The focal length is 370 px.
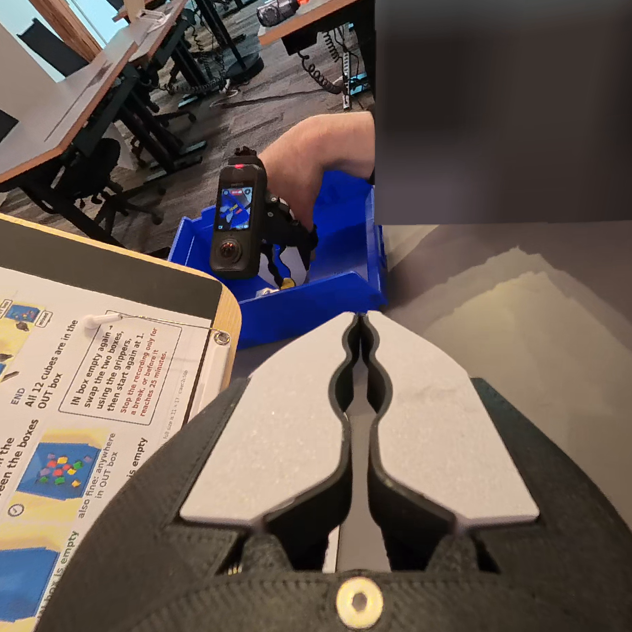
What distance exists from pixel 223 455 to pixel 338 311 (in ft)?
1.25

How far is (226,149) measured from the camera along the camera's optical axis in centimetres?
306.4

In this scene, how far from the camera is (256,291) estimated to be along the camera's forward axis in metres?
0.60

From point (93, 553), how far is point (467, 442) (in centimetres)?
6.8

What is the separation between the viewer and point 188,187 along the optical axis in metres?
2.98

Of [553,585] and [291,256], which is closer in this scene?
[553,585]

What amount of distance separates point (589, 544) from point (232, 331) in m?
0.30

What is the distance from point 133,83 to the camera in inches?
100.75

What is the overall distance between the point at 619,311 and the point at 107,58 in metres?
3.31

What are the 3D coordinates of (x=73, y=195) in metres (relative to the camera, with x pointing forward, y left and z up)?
(2.640, 1.497, 0.742)

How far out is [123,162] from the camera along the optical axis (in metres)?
3.42

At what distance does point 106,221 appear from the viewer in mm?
2877

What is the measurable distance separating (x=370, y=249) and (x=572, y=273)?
0.23 metres

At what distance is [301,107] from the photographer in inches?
115.15

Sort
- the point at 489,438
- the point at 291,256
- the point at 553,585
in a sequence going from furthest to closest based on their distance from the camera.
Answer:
the point at 291,256 → the point at 489,438 → the point at 553,585

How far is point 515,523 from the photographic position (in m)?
0.06

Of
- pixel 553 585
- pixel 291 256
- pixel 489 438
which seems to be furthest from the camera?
pixel 291 256

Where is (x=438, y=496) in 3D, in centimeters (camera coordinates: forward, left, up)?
(6.1, -2.2, -3.3)

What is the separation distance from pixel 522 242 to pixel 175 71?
4.97 meters

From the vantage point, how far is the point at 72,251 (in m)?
0.32

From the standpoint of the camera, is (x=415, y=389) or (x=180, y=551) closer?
(x=180, y=551)

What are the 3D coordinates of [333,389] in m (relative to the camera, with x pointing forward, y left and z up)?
(0.090, -0.005, -0.019)
